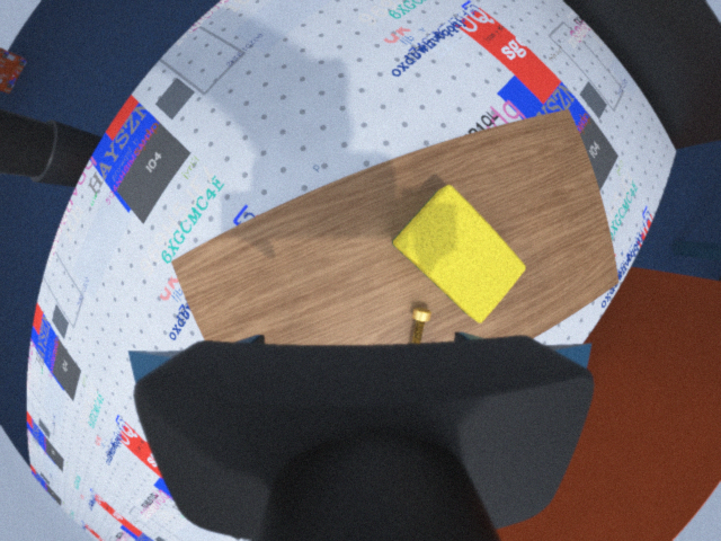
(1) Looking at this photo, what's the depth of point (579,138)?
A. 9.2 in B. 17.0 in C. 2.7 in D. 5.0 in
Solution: A.
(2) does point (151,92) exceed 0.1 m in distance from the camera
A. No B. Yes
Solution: B.
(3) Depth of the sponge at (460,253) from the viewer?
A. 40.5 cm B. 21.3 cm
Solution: B.
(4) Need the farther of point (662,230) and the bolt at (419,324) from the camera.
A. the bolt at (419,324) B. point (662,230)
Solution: B.
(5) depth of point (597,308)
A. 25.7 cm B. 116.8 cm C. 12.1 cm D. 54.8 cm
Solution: A.
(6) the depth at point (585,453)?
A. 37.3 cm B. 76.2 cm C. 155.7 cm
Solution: A.
